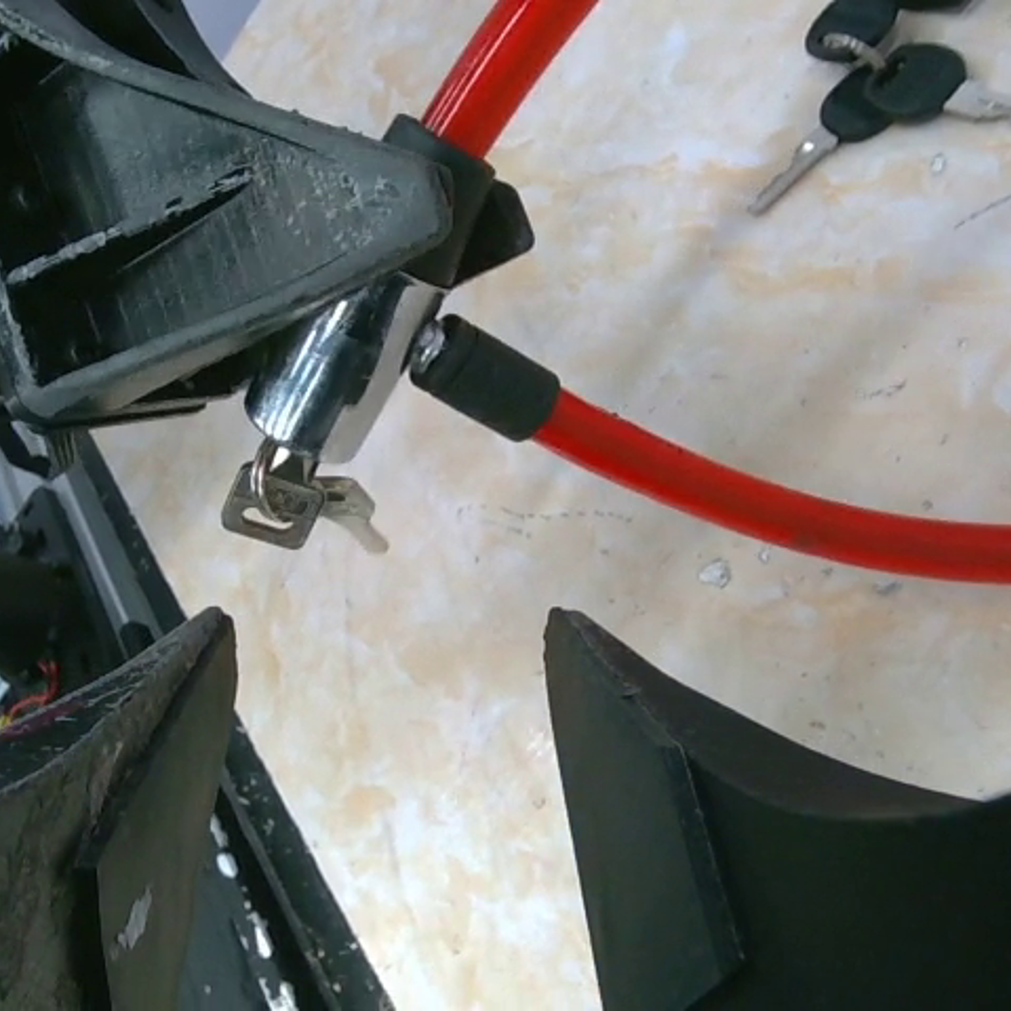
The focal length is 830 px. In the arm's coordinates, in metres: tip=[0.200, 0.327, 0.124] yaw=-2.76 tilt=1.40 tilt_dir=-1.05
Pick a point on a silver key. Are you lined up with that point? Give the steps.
Silver key: at (287, 502)
Spot straight below the gripper: (655, 731)
Gap right in the image ≈ -0.011 m
Gap up in the image ≈ 0.021 m
Image right, in the arm's axes = (cos(yaw), sin(yaw)) = (cos(-2.76), sin(-2.76)) = (-0.928, -0.372)
Image up, in the arm's axes = (-sin(yaw), cos(yaw)) = (0.372, -0.928)
Move = gap right × image right + gap up × image up = -0.011 × (-0.928, -0.372) + 0.021 × (0.372, -0.928) = (0.018, -0.015) m
Target = tip + move = (0.200, 0.327) + (0.018, -0.015) = (0.218, 0.312) m
Length of the move = √(0.018² + (-0.015)²) = 0.023 m
Lined up (within 0.02 m)? 0.023 ≥ 0.02, so no
